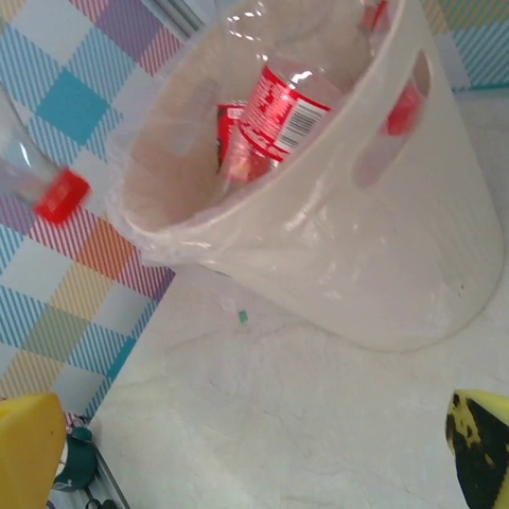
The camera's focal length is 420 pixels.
Query: Along the approach direction, how far must the gripper still advance to reach the bin at [390, 260]?
Options: 299 mm | 192 mm | 727 mm | 466 mm
Result: 192 mm
Query: Does the red label at [279, 117] lie left or right of the jaws?
Options: left | right
Result: right
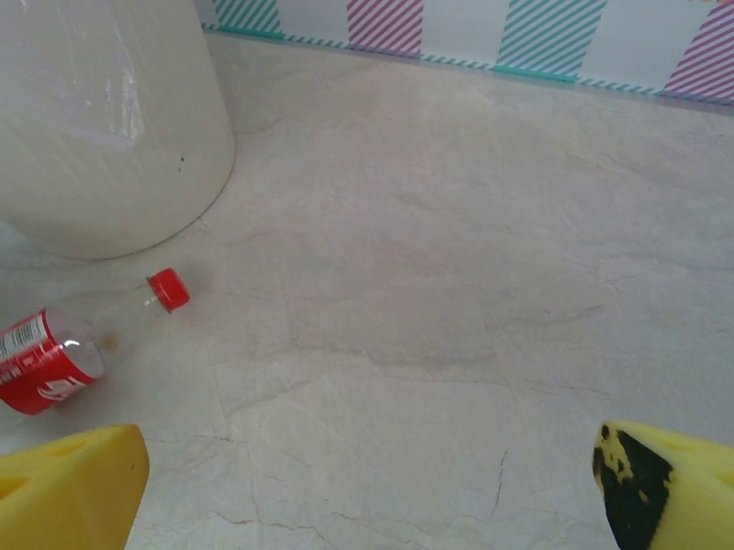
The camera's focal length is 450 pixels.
Query: Along the approach direction, how far must the gripper still advance to reach the red label at [39, 377]?
Options: 164 mm | 275 mm | 461 mm
Result: 164 mm
Query: Does the red cap at [166, 283] lie left or right of the jaws?
Options: left | right
Result: left
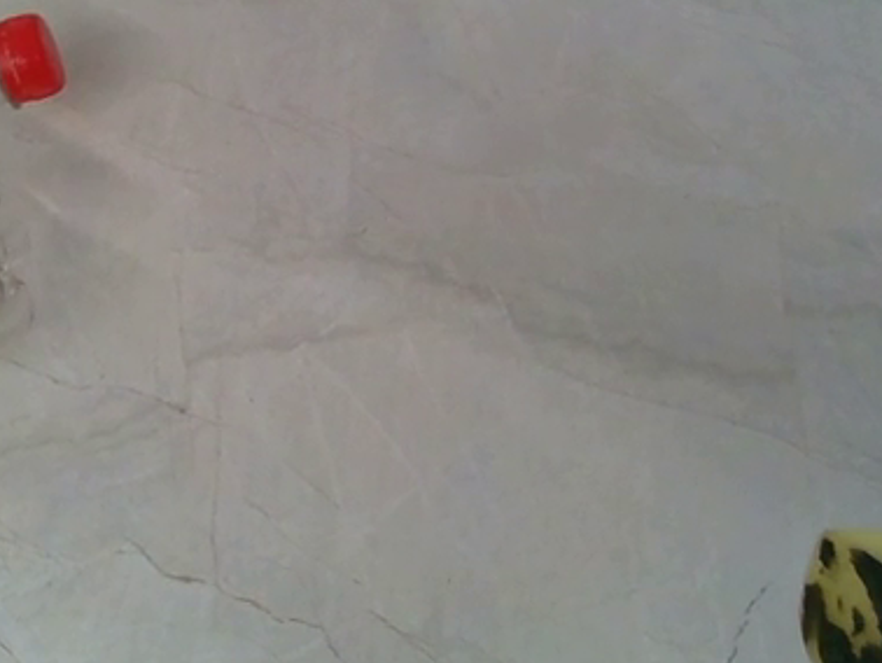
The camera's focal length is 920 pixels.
Query: Along the approach direction, how far must the gripper still advance to reach the red cap at [24, 47]?
Options: 170 mm | 245 mm
Result: 245 mm
Query: Does the red cap at [24, 47] lie left or right of the jaws?
Options: left | right
Result: left
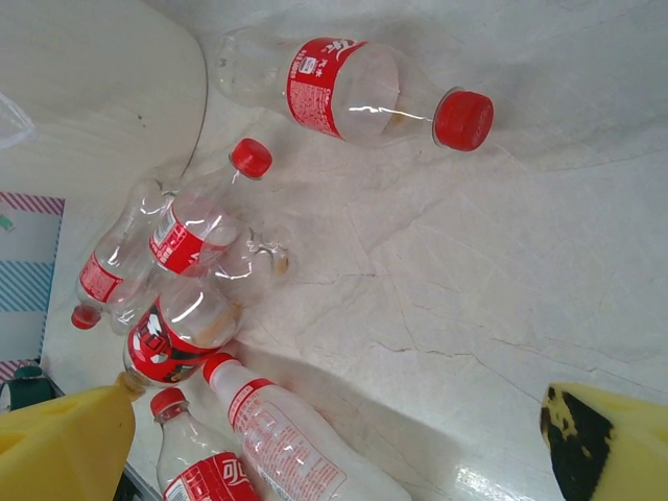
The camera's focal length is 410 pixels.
Query: Along the approach direction, how far must the gripper still advance to reach the white-labelled bottle at [290, 446]?
Options: 56 mm | 378 mm | 200 mm | 106 mm
Result: 106 mm
Query: Does the red-labelled bottle at [200, 469] lie left or right of the jaws?
Options: right | left
Result: left
